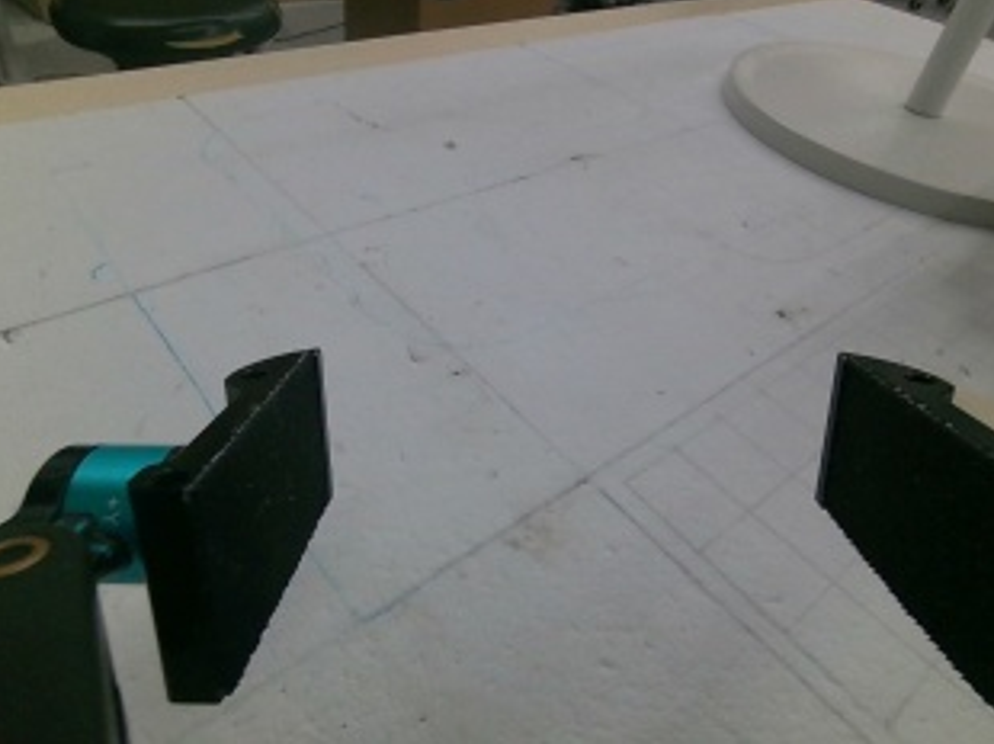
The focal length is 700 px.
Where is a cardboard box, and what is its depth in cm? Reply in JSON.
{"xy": [418, 11], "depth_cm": 160.2}
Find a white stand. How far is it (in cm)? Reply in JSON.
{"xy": [973, 165], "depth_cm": 32.8}
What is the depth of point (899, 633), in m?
0.151
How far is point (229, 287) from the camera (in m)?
0.211
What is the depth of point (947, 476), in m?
0.077
